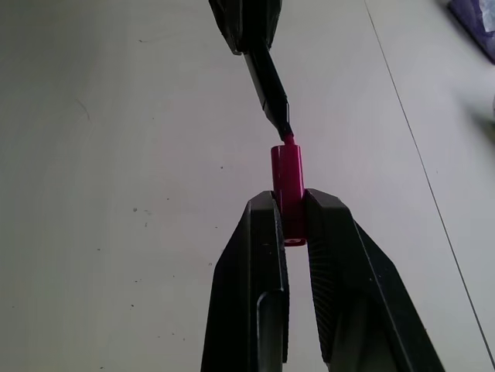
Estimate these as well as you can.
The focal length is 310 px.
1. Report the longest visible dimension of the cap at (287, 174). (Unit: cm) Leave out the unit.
3.5
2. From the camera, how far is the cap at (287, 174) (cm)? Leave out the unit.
10.0
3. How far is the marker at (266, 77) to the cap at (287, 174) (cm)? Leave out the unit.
3.8
